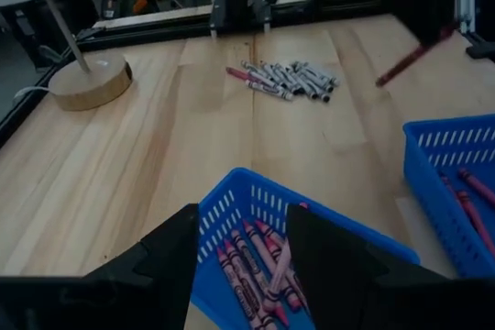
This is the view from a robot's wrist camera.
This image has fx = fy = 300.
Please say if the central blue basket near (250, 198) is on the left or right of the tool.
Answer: Right.
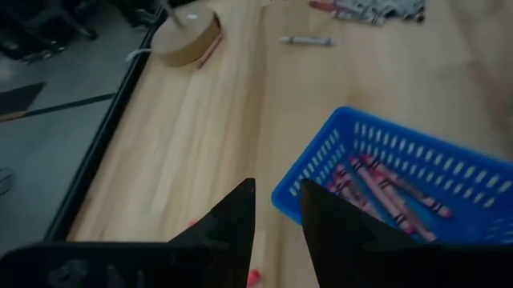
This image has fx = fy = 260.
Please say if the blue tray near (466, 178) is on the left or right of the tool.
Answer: Right.
